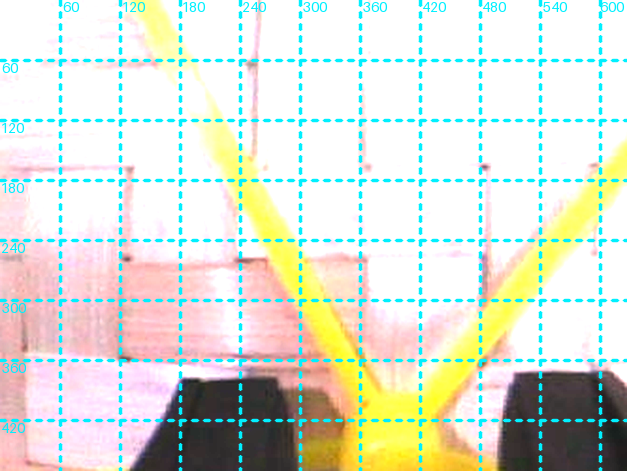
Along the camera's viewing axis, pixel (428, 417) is 13.2 centimetres out.
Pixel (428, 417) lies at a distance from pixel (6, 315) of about 6.4 centimetres.
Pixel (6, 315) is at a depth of 14.2 centimetres.
